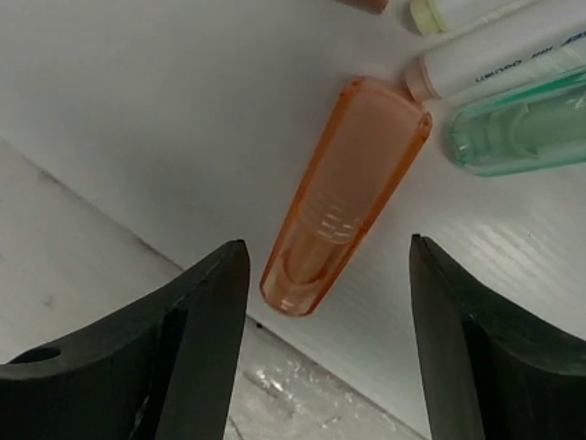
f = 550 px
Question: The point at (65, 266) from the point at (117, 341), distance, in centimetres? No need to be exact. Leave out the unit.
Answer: 15

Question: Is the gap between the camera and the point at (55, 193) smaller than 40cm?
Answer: Yes.

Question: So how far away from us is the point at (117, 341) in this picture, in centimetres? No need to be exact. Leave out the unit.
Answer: 8

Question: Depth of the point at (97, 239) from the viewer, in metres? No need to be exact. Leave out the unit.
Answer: 0.21

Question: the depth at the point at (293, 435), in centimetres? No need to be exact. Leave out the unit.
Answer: 22

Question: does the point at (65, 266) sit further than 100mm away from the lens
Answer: Yes.

